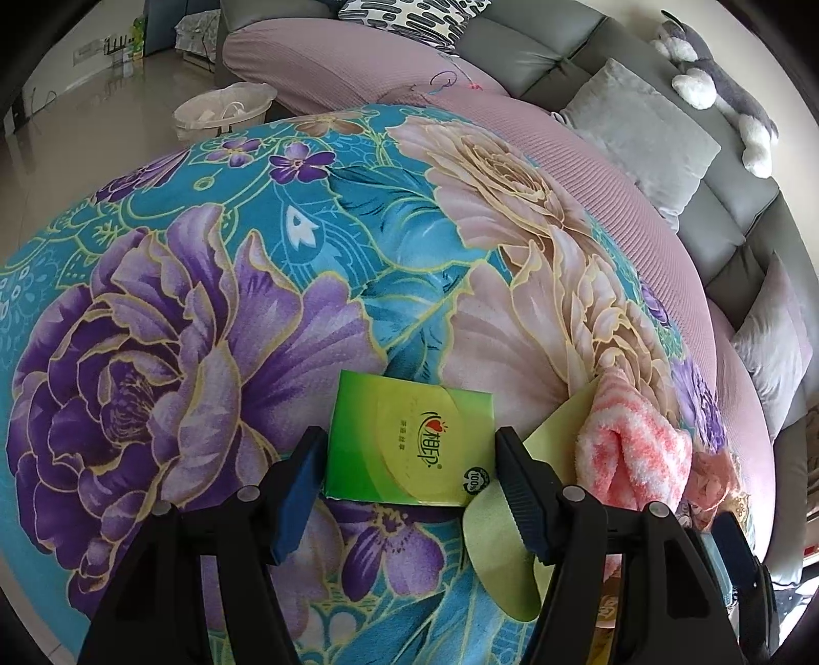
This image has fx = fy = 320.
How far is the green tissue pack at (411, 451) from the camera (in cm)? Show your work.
Actual size ≈ 4.5 cm
Opposite edges: (405, 505), (419, 382)
Size in pixels = √((419 − 405)² + (505 − 382)²) = 124 px
Distance from the camera = focal length × actual size / size in pixels = 320 × 4.5 / 124 = 11.6 cm
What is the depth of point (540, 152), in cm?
35.6
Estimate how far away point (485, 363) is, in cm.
15.6
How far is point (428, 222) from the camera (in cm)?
17.8
